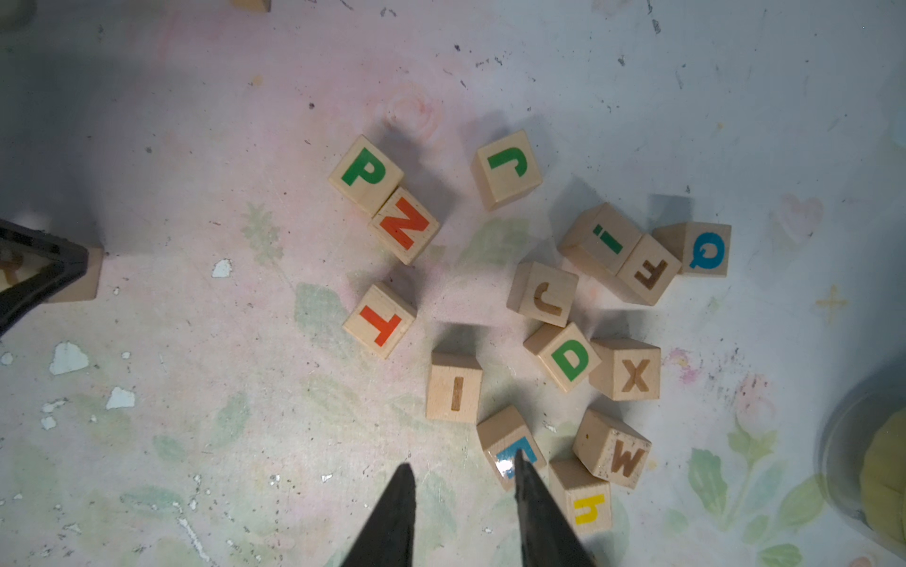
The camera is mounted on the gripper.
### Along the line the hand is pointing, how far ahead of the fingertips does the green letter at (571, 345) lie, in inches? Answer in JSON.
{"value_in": 4}

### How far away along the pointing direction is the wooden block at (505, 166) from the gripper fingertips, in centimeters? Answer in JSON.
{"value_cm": 12}

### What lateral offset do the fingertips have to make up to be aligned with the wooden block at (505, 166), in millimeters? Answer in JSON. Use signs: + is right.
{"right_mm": 26}

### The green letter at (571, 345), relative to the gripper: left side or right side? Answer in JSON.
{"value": "right"}

